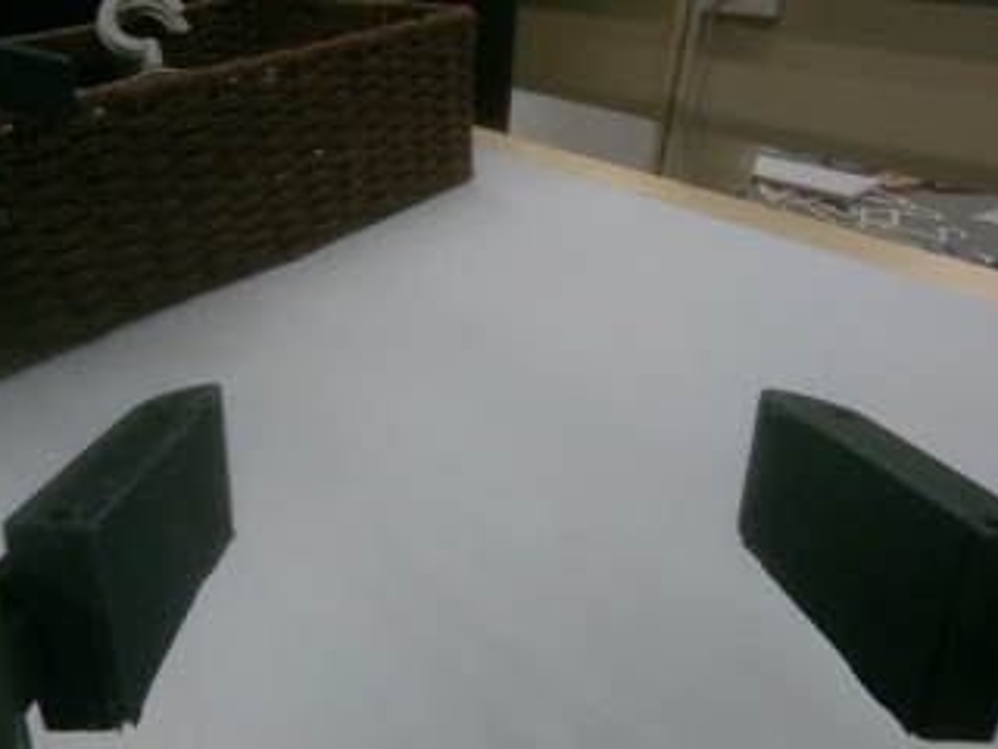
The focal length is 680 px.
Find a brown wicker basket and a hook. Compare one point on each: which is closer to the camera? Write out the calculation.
Brown wicker basket: at (219, 163), depth ≈ 37.7 cm
Hook: at (141, 51), depth ≈ 49.6 cm
Comparison: 37.7 < 49.6
Closer: brown wicker basket
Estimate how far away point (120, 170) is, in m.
0.339
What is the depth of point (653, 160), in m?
1.772
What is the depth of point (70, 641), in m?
0.067
